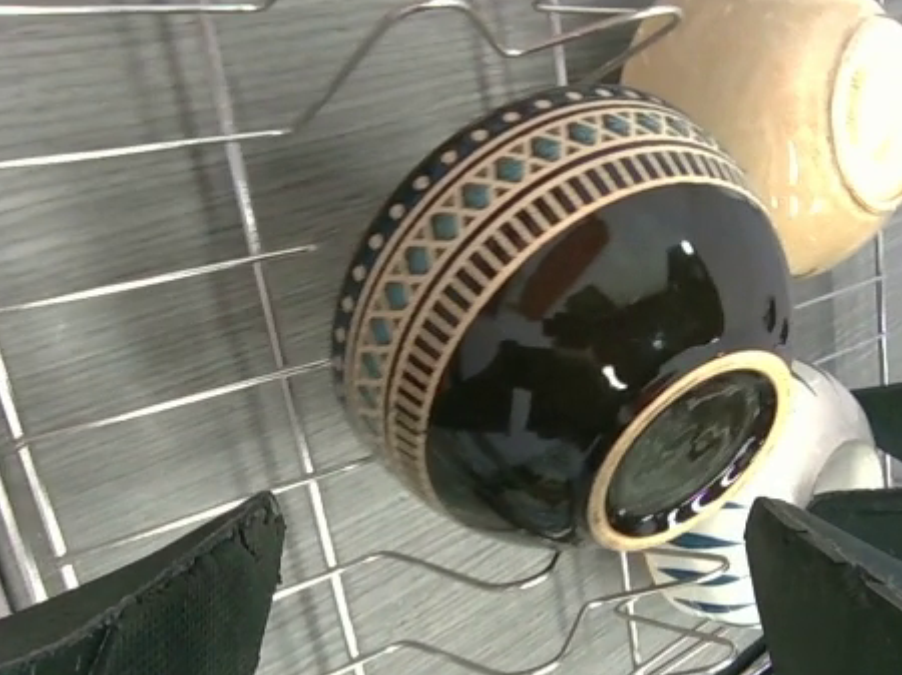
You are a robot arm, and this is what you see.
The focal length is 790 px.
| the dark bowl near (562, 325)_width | 96 mm |
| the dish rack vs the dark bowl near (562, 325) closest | The dark bowl |
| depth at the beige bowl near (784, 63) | 221 mm |
